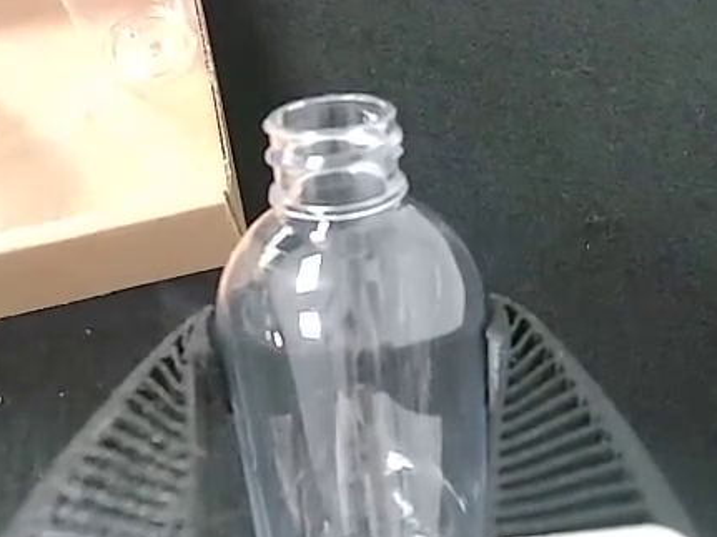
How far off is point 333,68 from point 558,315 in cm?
13.0

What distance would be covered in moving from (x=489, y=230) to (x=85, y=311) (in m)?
0.15

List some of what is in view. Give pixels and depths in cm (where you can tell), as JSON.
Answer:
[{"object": "uncapped clear bottle", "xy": [351, 326]}, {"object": "cardboard box", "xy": [42, 261], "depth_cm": 24.3}]

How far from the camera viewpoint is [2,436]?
0.26 m

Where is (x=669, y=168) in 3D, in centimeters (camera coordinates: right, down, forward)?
(11.5, -3.7, 27.6)

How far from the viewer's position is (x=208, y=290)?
0.27m

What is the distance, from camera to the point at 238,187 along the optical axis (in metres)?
0.28

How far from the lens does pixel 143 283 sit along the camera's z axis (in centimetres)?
27.3

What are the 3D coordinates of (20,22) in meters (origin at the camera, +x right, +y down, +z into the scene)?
(-0.141, -0.103, 0.314)

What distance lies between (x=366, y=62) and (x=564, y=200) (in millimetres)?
96

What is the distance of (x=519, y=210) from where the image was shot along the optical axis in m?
0.27

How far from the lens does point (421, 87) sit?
29.3cm

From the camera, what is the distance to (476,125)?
0.940 feet

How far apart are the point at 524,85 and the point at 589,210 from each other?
57 millimetres

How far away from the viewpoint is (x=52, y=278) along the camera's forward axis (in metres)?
0.26
